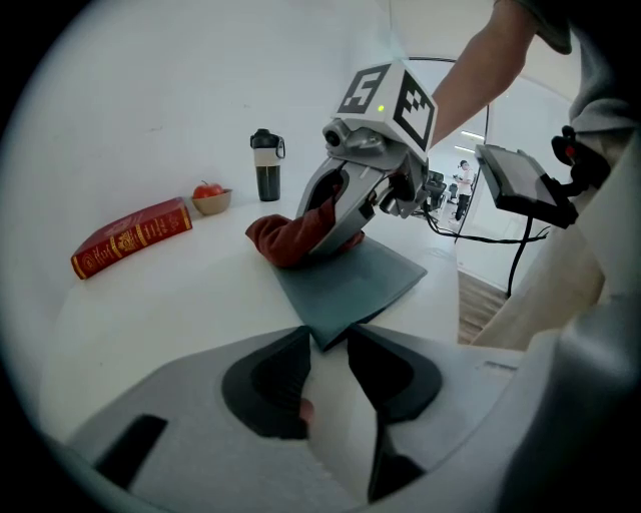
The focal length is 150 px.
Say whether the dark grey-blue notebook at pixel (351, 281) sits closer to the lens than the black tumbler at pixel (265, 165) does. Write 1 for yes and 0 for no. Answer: 1
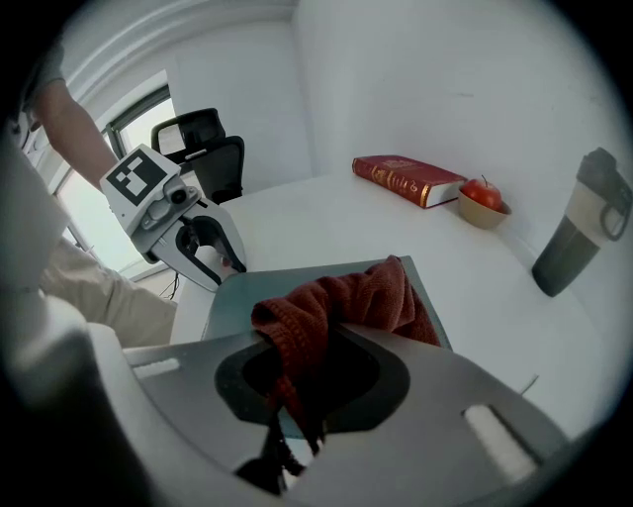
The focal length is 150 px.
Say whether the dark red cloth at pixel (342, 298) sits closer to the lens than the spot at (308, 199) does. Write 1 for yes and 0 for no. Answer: 1
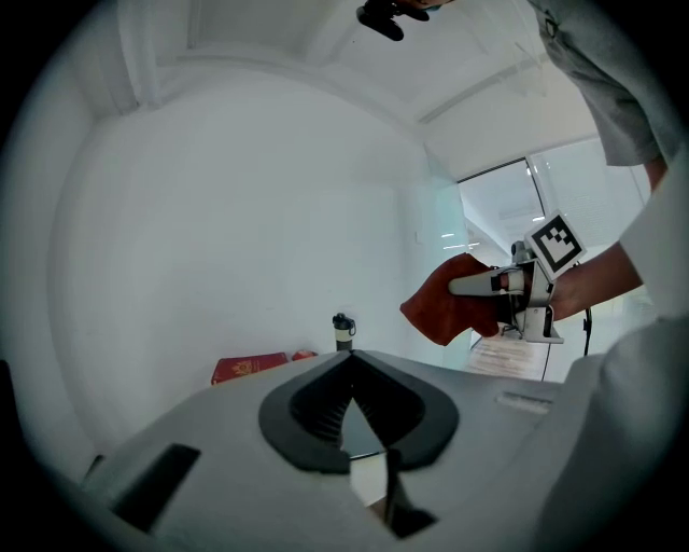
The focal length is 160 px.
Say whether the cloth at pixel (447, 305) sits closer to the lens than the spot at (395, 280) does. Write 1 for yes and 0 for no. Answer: 1
